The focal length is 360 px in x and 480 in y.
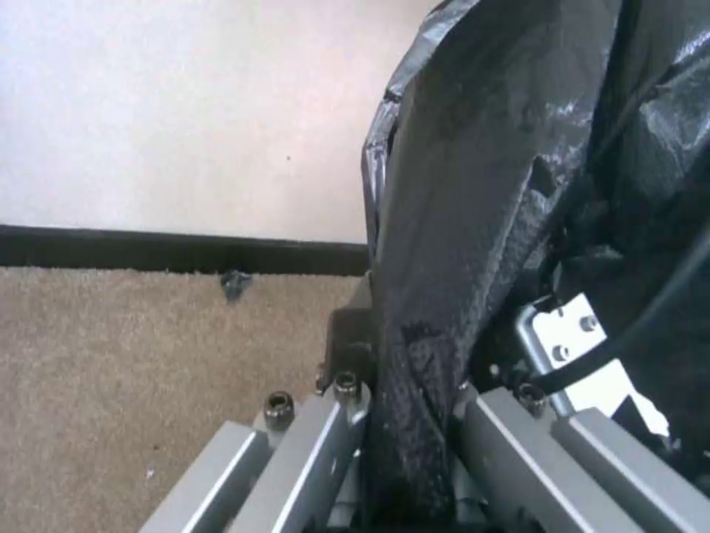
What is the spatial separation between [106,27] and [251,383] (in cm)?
33.8

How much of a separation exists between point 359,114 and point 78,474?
44.1 cm

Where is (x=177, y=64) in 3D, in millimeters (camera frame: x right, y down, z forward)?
(-181, -159, 367)

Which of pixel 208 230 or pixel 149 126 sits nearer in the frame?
pixel 149 126

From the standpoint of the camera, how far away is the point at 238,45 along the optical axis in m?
0.369

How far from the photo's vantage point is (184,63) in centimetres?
36.8

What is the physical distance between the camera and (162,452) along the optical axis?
420 mm

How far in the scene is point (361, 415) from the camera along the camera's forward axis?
97 millimetres

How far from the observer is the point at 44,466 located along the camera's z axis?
38.4 centimetres

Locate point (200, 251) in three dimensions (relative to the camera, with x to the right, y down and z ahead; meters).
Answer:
(-0.227, -0.022, 0.531)

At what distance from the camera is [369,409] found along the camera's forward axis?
0.099 m

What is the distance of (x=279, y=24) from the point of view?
1.195 ft

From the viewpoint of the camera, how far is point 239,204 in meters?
0.503

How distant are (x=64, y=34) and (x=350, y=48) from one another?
0.891 ft

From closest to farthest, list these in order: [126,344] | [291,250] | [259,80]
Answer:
[259,80], [126,344], [291,250]

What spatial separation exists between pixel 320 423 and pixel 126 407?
1.472ft

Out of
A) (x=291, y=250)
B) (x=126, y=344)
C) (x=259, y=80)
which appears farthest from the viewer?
(x=291, y=250)

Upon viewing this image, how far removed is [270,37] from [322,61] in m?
0.059

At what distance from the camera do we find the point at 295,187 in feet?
1.649

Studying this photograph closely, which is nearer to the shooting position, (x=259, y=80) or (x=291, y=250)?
(x=259, y=80)

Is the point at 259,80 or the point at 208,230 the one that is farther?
the point at 208,230

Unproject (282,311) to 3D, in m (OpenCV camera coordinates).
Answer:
(-0.111, 0.047, 0.558)

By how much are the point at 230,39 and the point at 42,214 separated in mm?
307
